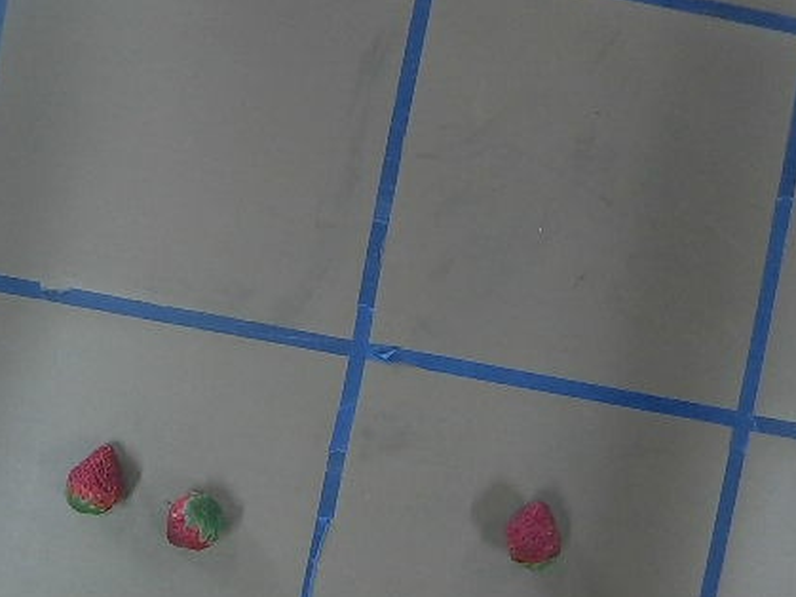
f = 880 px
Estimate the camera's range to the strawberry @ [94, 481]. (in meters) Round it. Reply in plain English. From the viewpoint of this photo, the strawberry @ [94, 481] is 0.50 meters away.
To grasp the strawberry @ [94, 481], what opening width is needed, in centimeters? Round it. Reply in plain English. To grasp the strawberry @ [94, 481], the gripper must open about 3 centimeters.
